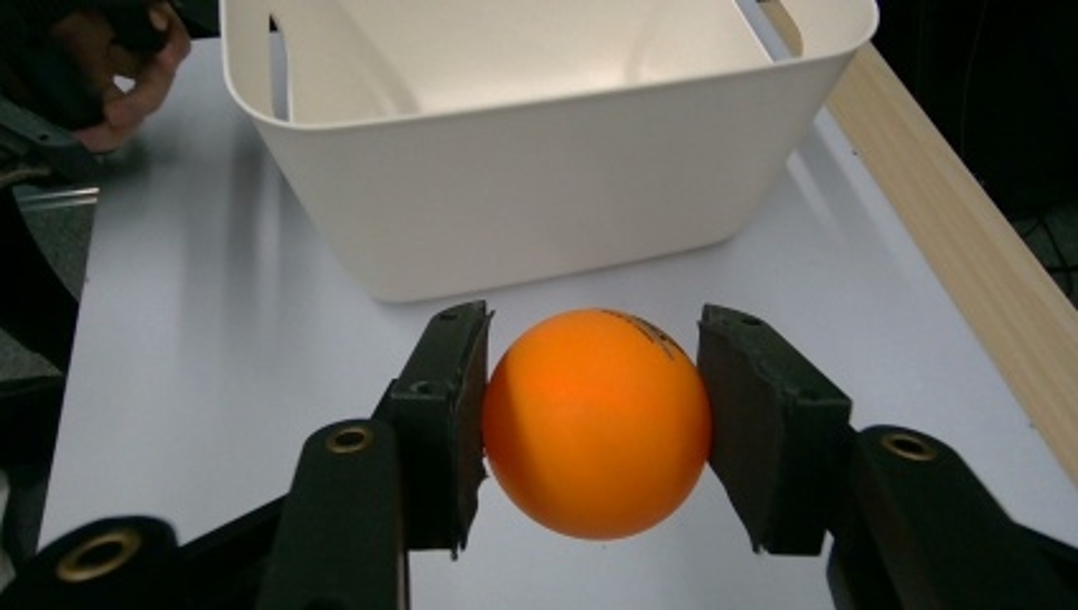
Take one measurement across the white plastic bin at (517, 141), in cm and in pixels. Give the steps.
Actual size ≈ 22.8 cm
Opposite edges: (270, 149), (791, 149)
Size in the image = 791 - 270 = 521 px
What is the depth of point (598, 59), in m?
0.398
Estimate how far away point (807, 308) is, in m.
0.327
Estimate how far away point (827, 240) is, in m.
0.350
